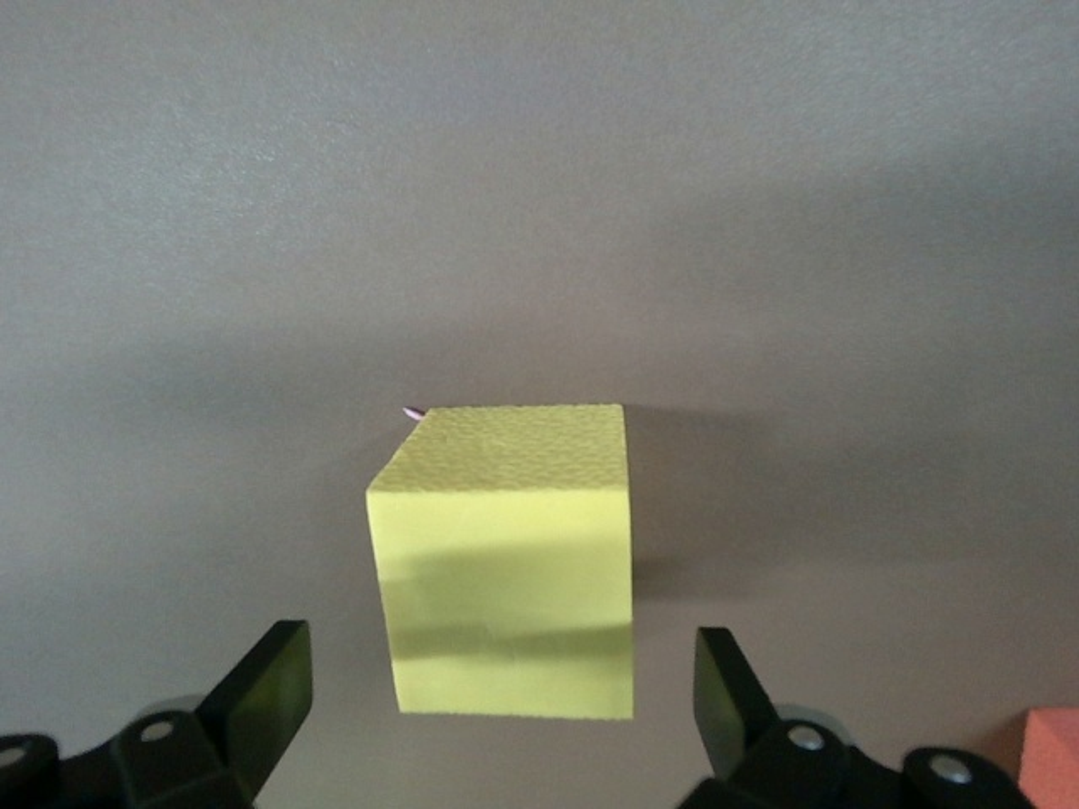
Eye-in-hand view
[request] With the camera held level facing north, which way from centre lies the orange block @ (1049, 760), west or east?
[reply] east
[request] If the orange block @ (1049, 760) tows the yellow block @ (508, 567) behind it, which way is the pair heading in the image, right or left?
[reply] right
